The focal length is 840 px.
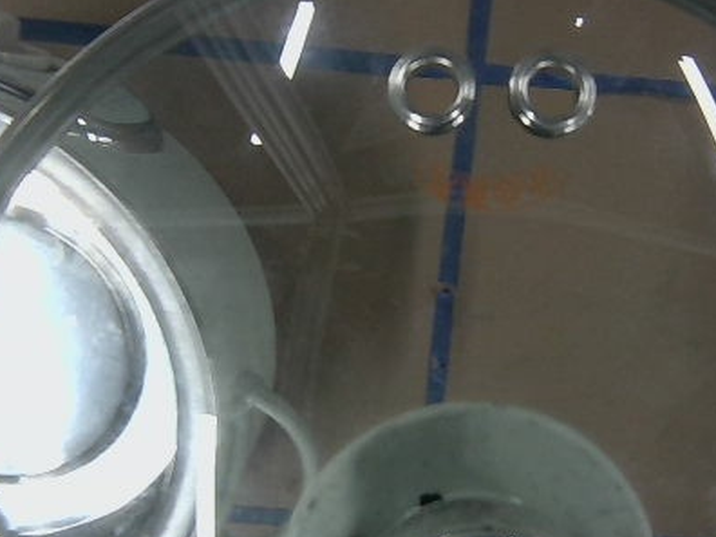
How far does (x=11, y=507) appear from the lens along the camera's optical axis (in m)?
0.357

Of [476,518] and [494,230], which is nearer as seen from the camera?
[476,518]

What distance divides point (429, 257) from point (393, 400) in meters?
0.076

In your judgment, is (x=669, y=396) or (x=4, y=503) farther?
(x=669, y=396)

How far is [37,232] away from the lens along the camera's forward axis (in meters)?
0.353

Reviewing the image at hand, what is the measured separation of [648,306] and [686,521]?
117 mm

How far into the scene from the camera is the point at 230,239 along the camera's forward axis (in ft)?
1.010

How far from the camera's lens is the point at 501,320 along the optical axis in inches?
16.57

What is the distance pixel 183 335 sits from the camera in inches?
11.57

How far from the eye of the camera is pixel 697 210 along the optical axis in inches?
15.85

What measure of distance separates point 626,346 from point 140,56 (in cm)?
31.0

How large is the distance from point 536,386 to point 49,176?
0.260 meters

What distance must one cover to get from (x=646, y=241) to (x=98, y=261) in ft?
0.834

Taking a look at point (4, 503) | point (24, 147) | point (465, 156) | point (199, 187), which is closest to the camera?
point (24, 147)

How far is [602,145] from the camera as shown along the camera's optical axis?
0.404 meters

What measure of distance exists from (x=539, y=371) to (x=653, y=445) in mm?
71

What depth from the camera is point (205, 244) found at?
0.970 feet

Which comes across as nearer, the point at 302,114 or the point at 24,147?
the point at 24,147

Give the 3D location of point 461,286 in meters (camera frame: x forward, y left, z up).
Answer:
(0.419, -0.052, -0.009)

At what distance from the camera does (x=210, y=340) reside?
30.3 centimetres

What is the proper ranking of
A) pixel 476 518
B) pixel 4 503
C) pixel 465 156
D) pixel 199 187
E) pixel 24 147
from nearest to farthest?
1. pixel 476 518
2. pixel 24 147
3. pixel 199 187
4. pixel 4 503
5. pixel 465 156

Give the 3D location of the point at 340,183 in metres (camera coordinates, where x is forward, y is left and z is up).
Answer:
(0.386, 0.008, 0.038)

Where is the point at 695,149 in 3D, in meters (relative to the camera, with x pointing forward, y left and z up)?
(0.396, -0.161, 0.057)
